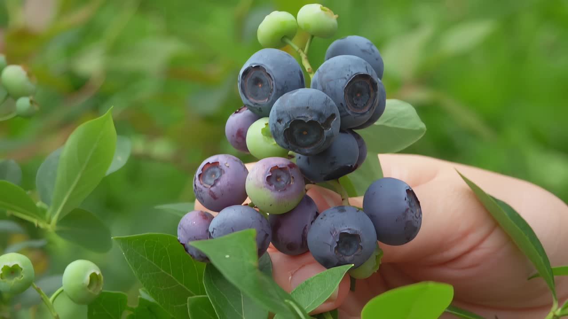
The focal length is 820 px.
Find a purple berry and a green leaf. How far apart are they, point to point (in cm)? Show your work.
Purple berry: pixel (242, 223), depth ≈ 18.1 cm
Green leaf: pixel (517, 232), depth ≈ 21.1 cm
Gap across the image ≈ 6.9 cm
Depth gap = 21.1 - 18.1 = 3.0 cm
Distance = √(gap across the image² + depth gap²) = √(6.9² + 3.0²) = 7.5 cm
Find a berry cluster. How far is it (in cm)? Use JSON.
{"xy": [302, 153], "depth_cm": 18.3}
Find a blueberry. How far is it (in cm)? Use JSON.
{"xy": [349, 88], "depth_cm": 18.5}
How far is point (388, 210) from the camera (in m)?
0.19
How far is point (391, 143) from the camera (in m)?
0.21
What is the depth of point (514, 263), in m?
0.25
